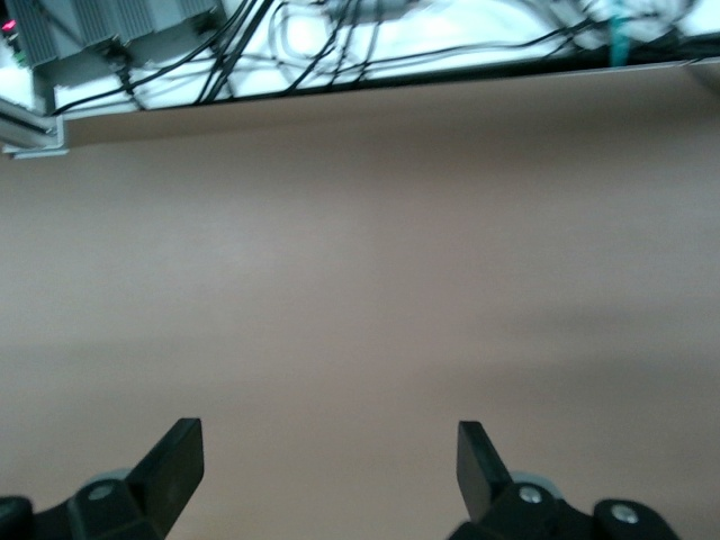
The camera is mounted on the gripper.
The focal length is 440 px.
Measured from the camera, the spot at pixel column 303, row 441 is 52.9 cm away.
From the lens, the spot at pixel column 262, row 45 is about 52.9 cm away.
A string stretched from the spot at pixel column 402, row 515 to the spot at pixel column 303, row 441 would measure 14.7 cm.
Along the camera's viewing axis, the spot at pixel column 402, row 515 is 51.8 cm out.
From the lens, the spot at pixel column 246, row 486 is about 53.5 cm away.
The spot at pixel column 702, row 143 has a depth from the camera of 49.3 cm.
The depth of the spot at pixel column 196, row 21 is 50.2 cm.
